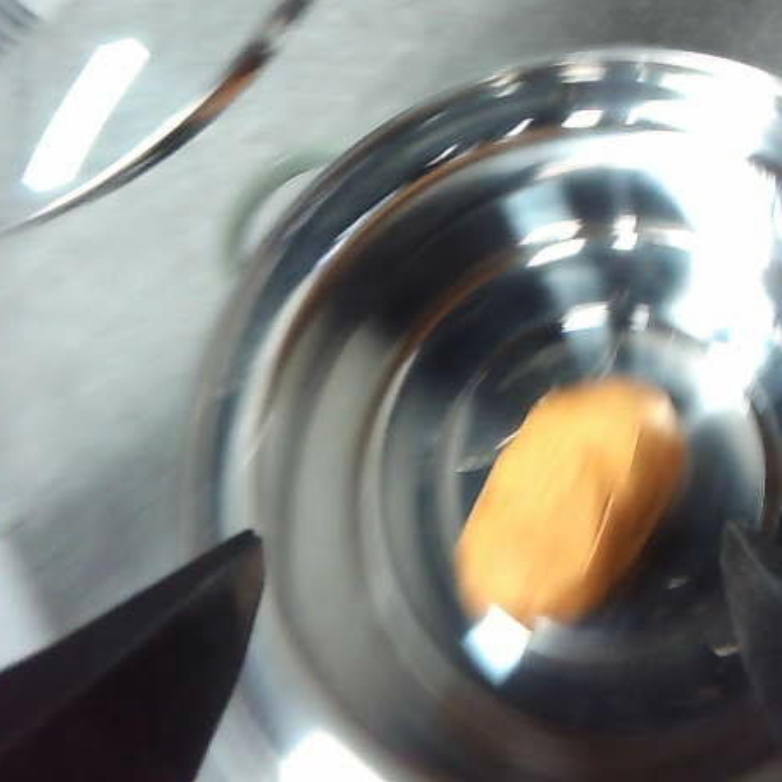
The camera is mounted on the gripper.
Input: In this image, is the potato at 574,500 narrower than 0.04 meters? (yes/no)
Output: no
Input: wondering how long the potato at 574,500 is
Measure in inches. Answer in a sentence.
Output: The longest visible dimension of the potato at 574,500 is 3.4 inches.
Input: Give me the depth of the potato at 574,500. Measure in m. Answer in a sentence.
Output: From the viewpoint of this photo, the potato at 574,500 is 0.240 meters away.
